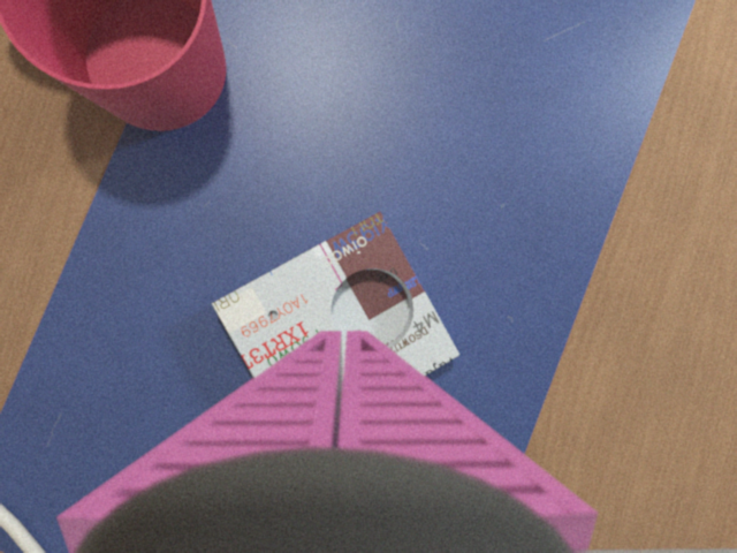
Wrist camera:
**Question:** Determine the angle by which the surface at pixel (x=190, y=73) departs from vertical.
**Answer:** 4 deg.

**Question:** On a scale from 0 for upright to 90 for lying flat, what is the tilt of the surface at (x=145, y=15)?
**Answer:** 90 deg.

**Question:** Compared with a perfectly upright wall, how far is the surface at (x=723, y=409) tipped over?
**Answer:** 90 deg.

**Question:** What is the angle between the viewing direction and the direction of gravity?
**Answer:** 6 deg.

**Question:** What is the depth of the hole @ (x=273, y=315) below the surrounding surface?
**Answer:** 0.4 cm.

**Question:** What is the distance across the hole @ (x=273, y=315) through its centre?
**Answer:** 0.6 cm.

